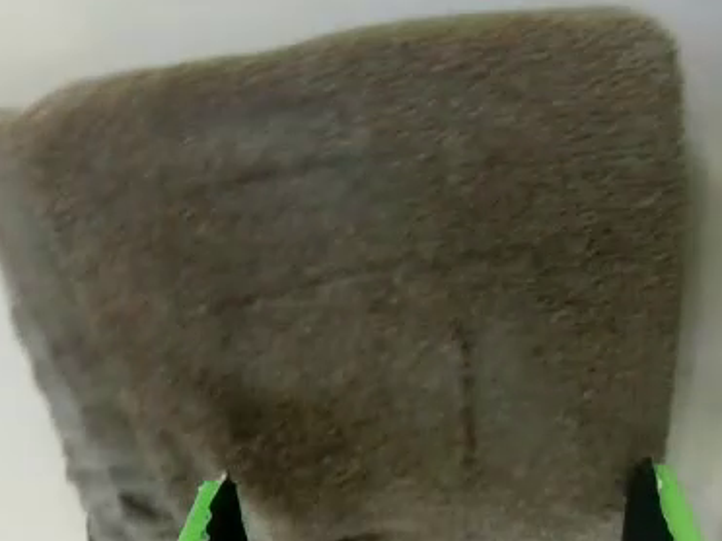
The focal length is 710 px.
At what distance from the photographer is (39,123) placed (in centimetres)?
14.9

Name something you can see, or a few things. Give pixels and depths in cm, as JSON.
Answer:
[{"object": "cloth", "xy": [361, 322], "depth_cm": 15.1}]

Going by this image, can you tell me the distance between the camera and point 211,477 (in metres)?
0.174

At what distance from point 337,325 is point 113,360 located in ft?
0.195

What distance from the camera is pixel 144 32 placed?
0.473 ft

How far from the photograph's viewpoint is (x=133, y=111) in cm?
14.4

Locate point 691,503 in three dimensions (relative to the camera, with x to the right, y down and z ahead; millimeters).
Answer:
(82, 56, 155)

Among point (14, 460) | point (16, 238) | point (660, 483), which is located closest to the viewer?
point (660, 483)

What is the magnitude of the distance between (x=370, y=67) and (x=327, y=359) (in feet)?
0.211

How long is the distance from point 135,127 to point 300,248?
4.4cm

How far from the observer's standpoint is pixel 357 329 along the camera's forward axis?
152 millimetres

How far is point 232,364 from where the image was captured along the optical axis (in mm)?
162

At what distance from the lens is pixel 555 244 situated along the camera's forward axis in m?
0.136

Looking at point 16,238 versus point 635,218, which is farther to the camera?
point 16,238

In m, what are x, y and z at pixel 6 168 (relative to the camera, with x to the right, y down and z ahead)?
(-0.085, -0.025, 0.155)

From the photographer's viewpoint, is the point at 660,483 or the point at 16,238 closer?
the point at 660,483

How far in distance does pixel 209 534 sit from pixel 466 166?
8.2 cm

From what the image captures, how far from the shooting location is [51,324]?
0.559 feet
